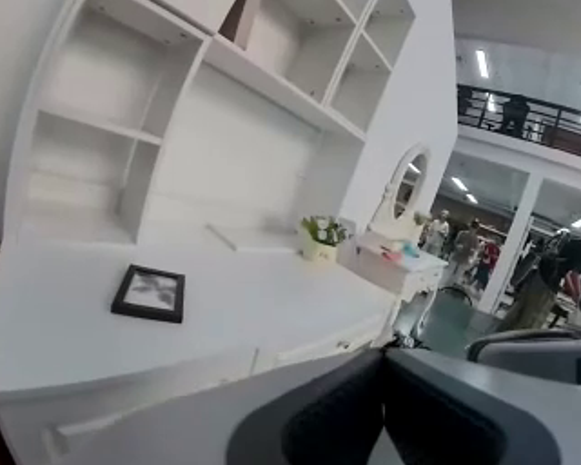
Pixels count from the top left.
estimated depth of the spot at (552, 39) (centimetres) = 246.1
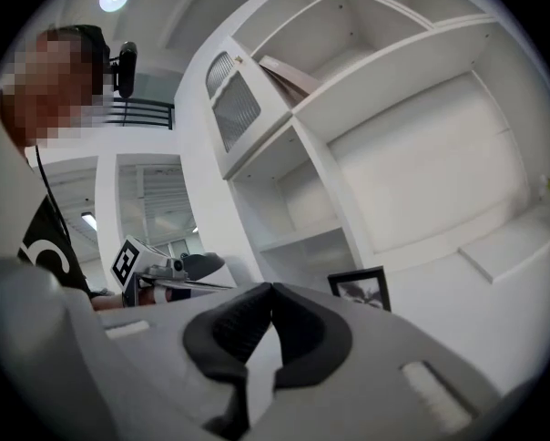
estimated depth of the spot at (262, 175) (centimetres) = 49.0
